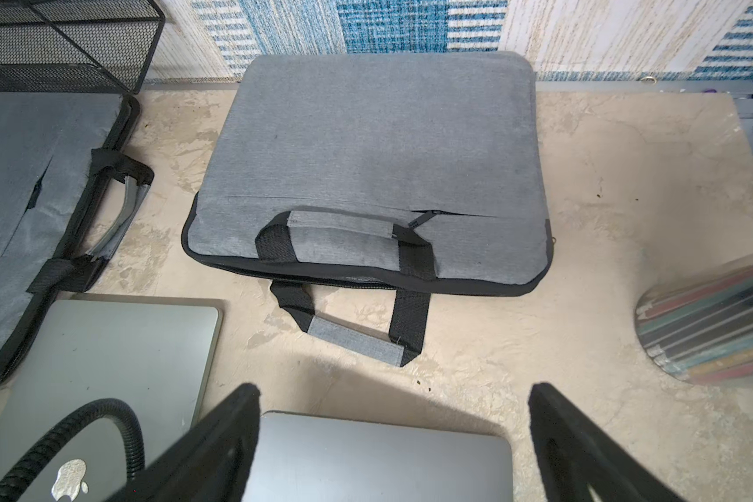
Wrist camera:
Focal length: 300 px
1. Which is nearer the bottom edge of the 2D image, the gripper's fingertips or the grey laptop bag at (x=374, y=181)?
the gripper's fingertips
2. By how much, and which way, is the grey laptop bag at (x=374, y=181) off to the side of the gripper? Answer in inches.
left by 1.0 in
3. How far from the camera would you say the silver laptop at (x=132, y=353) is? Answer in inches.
12.6 in
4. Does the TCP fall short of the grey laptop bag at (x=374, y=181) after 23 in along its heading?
no
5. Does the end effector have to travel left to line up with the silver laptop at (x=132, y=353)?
yes
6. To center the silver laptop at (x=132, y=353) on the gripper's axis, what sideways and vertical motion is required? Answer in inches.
left by 11.3 in and down by 6.3 in
